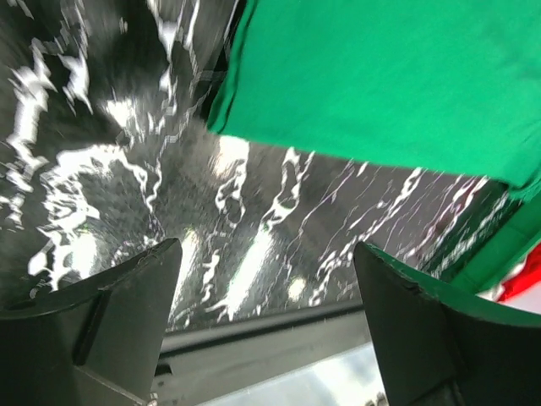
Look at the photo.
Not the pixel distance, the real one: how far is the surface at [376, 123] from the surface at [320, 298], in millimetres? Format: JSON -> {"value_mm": 228}
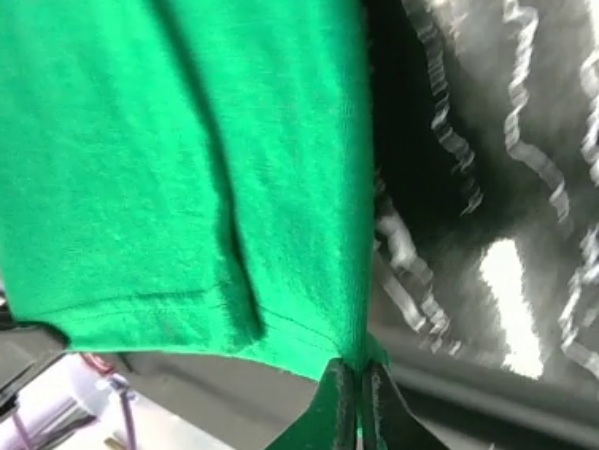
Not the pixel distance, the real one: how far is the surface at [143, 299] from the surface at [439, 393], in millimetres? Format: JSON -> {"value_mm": 109}
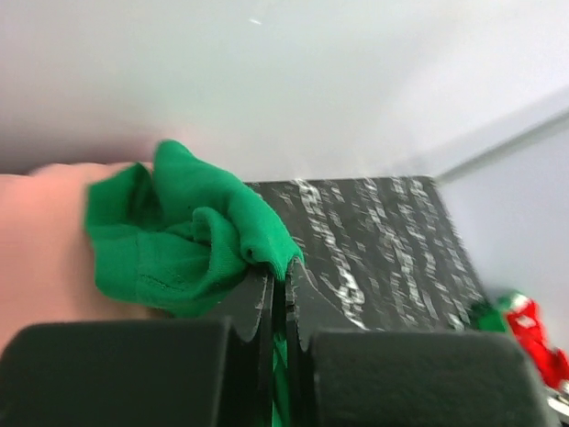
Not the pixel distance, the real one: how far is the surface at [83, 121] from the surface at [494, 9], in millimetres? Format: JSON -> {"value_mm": 327}
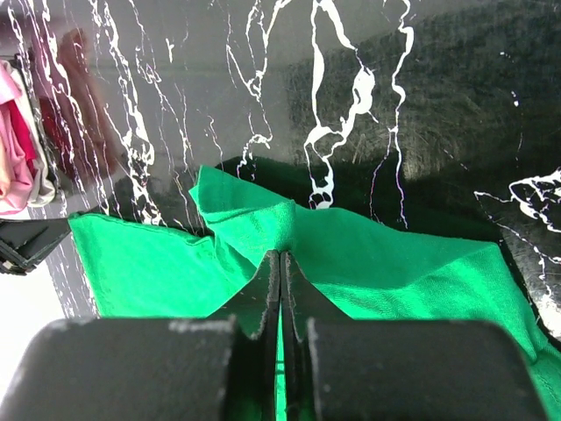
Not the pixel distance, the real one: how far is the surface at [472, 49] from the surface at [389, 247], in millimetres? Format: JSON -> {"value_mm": 91}
